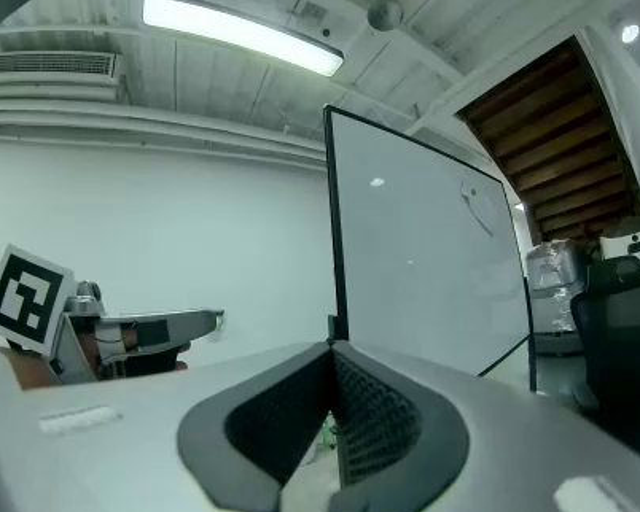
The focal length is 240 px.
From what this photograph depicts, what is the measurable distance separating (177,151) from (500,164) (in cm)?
343.8

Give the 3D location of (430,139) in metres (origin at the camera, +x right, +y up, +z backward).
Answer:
(1.321, 1.374, -2.483)

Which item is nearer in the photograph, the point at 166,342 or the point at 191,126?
the point at 166,342

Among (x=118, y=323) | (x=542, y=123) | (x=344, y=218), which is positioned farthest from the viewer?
(x=542, y=123)

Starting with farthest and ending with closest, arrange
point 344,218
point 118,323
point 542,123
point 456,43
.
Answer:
point 542,123 → point 456,43 → point 344,218 → point 118,323

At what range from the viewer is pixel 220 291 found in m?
2.148

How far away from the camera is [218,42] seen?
109.7 centimetres

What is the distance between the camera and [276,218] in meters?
2.518

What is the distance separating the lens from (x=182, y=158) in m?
2.160

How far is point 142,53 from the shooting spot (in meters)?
1.268

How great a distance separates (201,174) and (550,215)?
399.1 cm

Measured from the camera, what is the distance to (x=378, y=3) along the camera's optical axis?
0.819 m

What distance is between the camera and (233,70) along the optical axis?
1608mm

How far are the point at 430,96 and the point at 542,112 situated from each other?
111.2 centimetres

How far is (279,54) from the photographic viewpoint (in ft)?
3.795

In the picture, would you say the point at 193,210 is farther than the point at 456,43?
Yes

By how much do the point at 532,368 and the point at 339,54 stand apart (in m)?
2.264

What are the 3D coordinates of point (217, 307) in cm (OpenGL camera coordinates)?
(-92.9, -48.1, -211.0)

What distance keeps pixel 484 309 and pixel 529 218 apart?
2607mm

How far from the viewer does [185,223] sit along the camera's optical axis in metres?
2.101

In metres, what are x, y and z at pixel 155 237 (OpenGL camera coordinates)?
(-1.498, 0.133, -1.961)

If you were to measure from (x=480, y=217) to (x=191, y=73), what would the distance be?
238.4 cm

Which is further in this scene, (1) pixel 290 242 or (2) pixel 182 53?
(1) pixel 290 242
